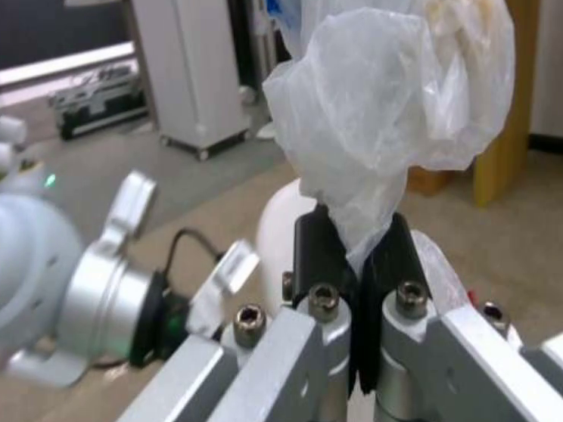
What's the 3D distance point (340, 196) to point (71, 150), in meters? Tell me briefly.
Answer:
The estimated distance from point (71, 150) to point (340, 196) is 3.03 m.
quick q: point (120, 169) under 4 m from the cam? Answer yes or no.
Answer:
Yes
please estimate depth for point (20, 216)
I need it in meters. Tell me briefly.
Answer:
The range from the camera to point (20, 216) is 0.31 m.
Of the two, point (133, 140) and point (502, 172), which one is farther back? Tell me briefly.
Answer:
Seen from the camera, of point (133, 140) and point (502, 172) the further one is point (133, 140).
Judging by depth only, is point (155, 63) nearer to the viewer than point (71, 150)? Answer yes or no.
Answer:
Yes
